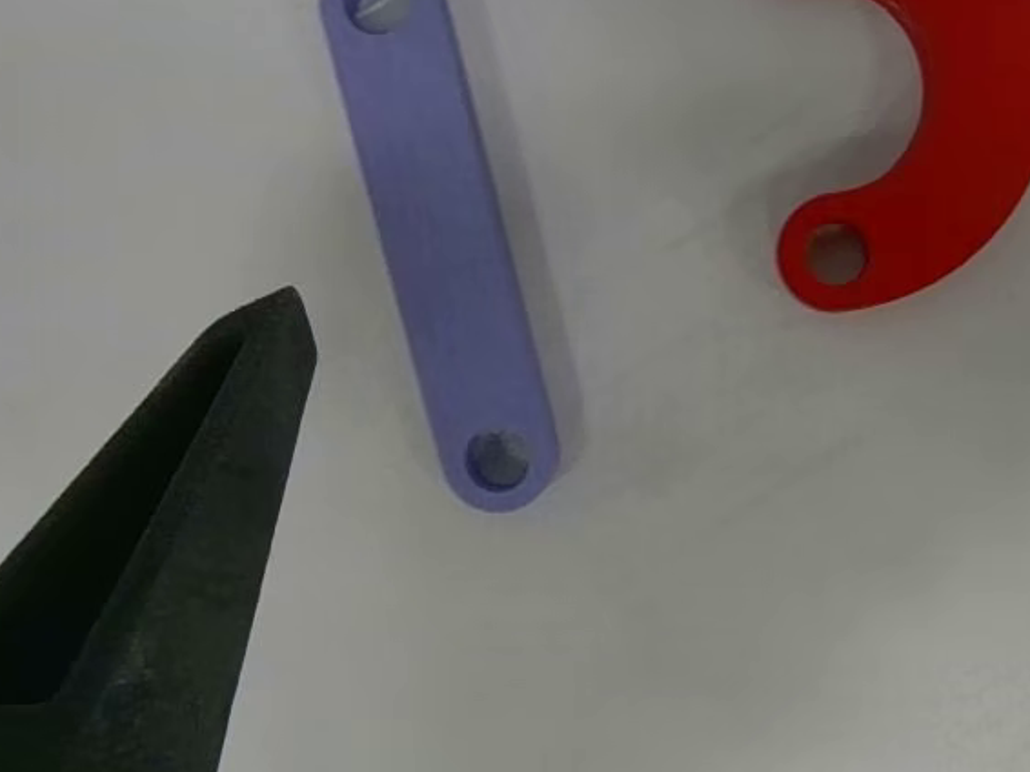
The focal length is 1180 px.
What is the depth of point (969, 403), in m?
0.185
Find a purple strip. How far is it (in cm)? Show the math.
Position in the image: (388, 31)
Edge pixels: (381, 241), (499, 211)
Apparent span = sqrt((499 - 381)^2 + (241 - 211)^2) = 122 px
Real span ≈ 1.9 cm
Depth = focal length * real span / apparent span = 1180 * 1.9 / 122 = 18.4 cm
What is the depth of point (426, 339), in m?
0.180
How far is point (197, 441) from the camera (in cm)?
9.8
